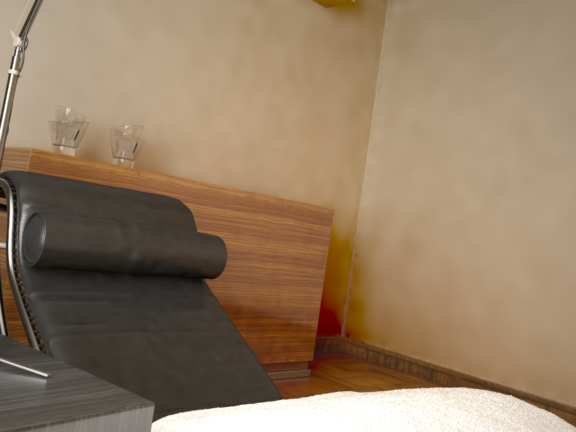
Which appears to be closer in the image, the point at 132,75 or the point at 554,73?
the point at 132,75

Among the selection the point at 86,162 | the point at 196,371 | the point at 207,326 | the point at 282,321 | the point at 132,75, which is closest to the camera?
the point at 196,371

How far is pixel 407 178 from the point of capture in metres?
3.90

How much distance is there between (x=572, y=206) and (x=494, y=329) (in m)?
0.79

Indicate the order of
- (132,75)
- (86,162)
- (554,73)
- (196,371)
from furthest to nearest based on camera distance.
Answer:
(554,73) → (132,75) → (86,162) → (196,371)

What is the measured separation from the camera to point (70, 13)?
2.56 meters

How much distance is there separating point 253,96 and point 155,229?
74.9 inches

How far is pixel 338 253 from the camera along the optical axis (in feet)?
13.2

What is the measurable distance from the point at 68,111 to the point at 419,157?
2.32 metres

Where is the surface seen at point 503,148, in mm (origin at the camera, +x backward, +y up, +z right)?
(-3480, 392, 1245)

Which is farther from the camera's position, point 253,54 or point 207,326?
point 253,54

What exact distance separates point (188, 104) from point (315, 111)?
0.98 m

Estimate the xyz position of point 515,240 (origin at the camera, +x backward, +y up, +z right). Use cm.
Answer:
(-338, -13, 126)

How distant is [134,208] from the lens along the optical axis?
173 centimetres

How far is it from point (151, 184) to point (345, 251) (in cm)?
193

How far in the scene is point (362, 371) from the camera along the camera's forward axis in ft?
11.8

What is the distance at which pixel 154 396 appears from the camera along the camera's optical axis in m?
1.31

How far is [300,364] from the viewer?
3.23m

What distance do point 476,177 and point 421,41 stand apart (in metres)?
1.03

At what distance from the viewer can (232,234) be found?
2772mm

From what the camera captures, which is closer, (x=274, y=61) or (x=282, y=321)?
(x=282, y=321)

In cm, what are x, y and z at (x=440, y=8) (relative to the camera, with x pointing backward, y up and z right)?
(-387, 136, 100)

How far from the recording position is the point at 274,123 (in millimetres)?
3500
